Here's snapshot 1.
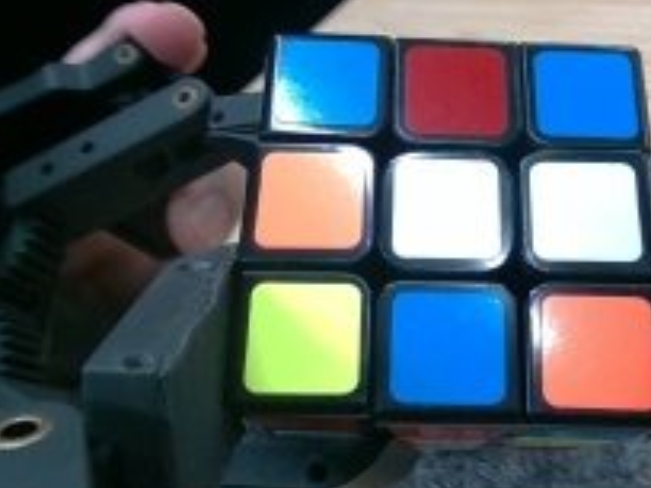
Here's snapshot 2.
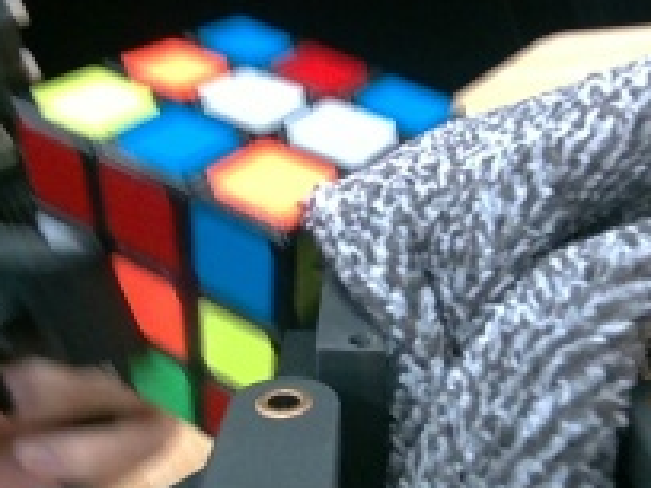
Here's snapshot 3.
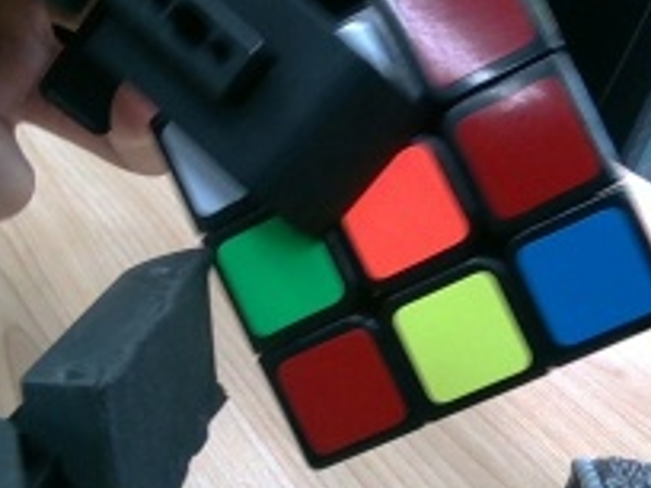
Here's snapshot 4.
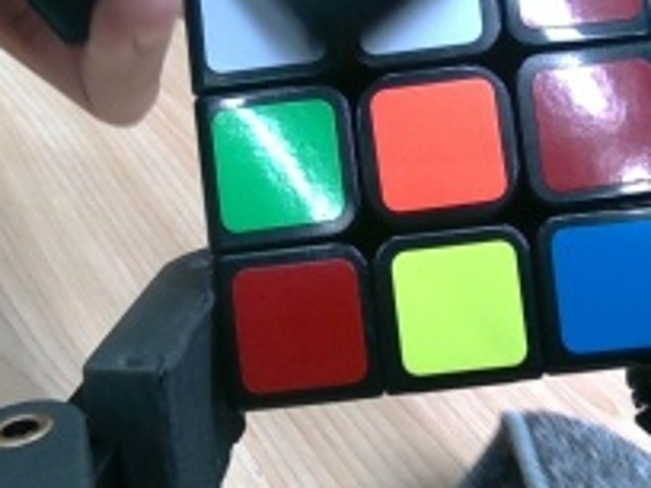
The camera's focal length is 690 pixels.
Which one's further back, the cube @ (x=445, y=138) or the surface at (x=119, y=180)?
the surface at (x=119, y=180)
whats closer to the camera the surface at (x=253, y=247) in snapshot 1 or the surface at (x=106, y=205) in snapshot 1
the surface at (x=253, y=247) in snapshot 1
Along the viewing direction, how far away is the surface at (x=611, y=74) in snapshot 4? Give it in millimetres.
80 mm
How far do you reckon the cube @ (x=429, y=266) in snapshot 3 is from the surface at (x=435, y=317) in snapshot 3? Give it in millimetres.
6 mm
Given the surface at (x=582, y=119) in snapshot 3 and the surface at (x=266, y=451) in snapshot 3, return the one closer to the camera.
the surface at (x=582, y=119) in snapshot 3
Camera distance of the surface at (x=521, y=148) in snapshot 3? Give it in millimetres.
74 mm
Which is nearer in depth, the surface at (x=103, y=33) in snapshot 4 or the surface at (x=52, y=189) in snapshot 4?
the surface at (x=103, y=33) in snapshot 4
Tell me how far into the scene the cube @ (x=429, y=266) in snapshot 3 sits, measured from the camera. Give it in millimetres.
78 mm
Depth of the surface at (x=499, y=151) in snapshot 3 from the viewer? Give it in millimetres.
75 mm
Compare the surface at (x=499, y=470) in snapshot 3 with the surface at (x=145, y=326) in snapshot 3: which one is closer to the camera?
the surface at (x=145, y=326) in snapshot 3
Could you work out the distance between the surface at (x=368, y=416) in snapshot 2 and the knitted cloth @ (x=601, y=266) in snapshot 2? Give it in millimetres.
30 mm
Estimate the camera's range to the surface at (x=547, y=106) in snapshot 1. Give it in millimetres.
97 mm
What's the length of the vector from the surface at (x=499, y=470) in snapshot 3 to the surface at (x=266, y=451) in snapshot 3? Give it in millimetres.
82 mm
